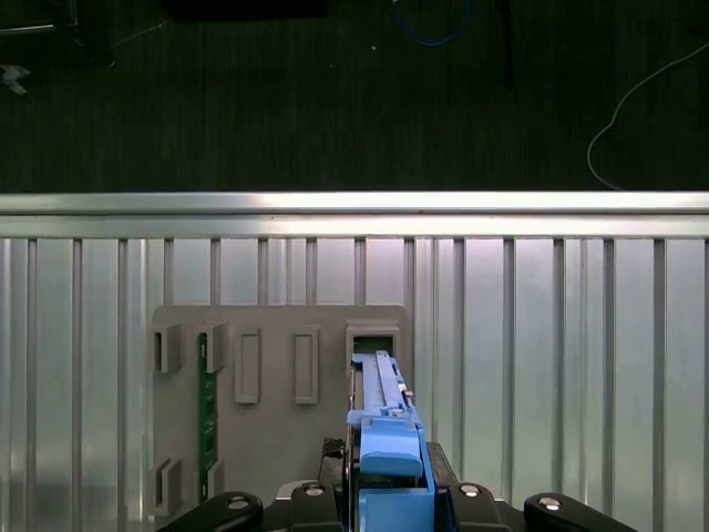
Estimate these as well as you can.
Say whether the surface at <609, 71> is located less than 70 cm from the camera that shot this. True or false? False.
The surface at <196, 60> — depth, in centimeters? Roughly 120.4 cm.
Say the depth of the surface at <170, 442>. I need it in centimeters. Close to 35.3 cm.
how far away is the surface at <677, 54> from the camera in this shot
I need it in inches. It's about 45.7 in away.
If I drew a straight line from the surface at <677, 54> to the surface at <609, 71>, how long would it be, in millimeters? Looks like 183 mm.
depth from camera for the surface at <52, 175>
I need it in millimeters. The depth is 1222 mm.
